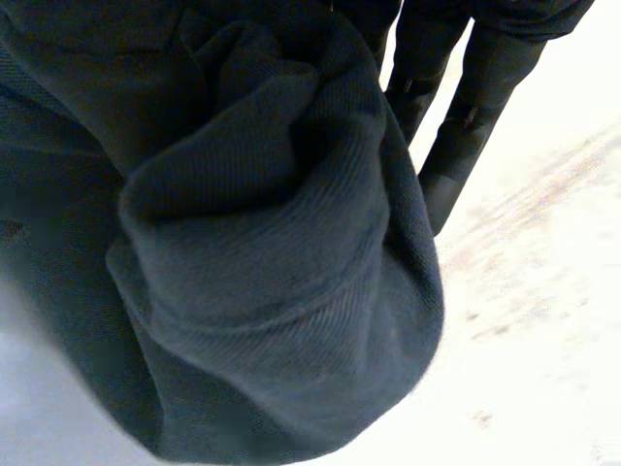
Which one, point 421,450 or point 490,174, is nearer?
point 421,450

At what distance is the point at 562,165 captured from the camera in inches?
22.23

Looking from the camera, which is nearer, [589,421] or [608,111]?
[589,421]

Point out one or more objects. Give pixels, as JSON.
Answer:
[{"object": "cloth", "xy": [272, 261]}]

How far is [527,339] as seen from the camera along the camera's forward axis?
0.516 metres

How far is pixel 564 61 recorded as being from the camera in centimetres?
61.0

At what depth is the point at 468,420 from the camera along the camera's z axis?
516mm

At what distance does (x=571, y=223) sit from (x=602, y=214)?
39 mm

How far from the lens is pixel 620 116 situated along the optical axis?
55.2 cm

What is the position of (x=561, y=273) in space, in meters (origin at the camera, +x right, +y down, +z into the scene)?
(0.351, 0.060, 0.523)

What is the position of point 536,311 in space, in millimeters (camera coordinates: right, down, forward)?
(315, 112, 522)

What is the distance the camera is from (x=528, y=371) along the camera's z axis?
1.655 ft

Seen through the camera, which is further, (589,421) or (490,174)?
(490,174)

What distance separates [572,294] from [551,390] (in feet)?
0.425

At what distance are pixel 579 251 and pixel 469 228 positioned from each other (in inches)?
5.77

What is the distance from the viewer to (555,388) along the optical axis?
0.487m

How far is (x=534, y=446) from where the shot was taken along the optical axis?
0.478 metres

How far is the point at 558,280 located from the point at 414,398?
10.24 inches
